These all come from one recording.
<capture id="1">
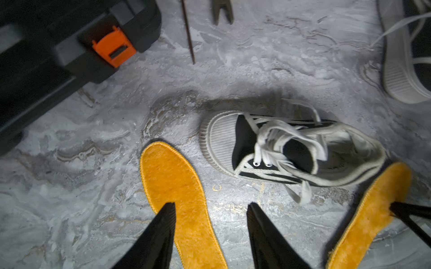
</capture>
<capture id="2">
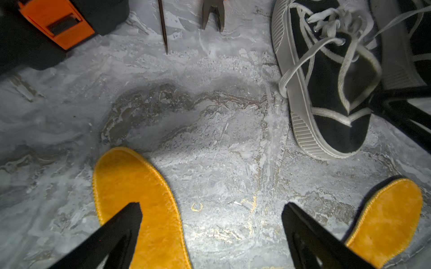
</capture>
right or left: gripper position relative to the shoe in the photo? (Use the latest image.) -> left
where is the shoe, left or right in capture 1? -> right
